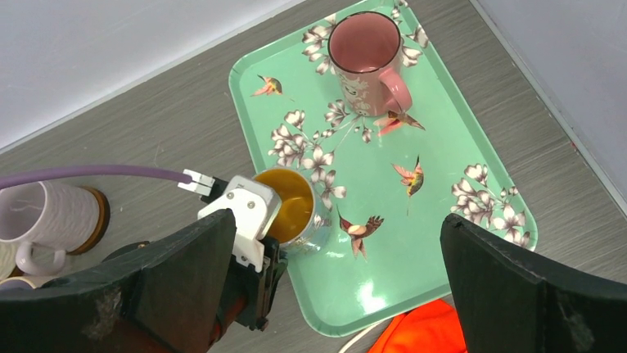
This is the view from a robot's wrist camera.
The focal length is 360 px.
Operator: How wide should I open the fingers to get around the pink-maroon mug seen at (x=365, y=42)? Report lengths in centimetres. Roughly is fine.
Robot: Around 8 cm across.
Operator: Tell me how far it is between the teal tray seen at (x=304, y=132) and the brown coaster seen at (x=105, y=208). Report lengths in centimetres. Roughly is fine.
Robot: It's about 34 cm.
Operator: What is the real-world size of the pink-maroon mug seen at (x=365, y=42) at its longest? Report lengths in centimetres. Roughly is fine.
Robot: 13 cm or so.
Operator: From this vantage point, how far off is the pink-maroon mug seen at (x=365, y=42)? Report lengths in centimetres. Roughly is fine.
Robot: I'd say 45 cm.
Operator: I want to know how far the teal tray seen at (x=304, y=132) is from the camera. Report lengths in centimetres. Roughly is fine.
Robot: Looks like 53 cm.
